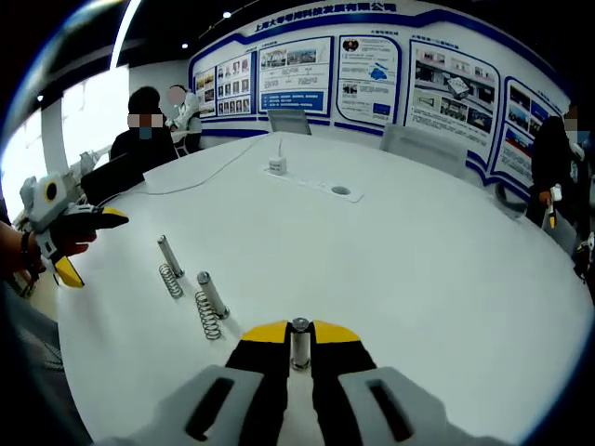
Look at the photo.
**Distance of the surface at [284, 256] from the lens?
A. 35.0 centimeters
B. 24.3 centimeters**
B. 24.3 centimeters

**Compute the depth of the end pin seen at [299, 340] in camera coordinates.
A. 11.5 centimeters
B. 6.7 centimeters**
A. 11.5 centimeters

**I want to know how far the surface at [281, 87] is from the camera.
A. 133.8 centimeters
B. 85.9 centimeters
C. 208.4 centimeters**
C. 208.4 centimeters

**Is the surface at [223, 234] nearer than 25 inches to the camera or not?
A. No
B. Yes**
B. Yes

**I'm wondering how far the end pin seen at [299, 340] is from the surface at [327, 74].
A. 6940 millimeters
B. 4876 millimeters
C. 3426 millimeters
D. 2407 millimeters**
D. 2407 millimeters

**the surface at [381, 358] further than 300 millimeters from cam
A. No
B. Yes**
A. No

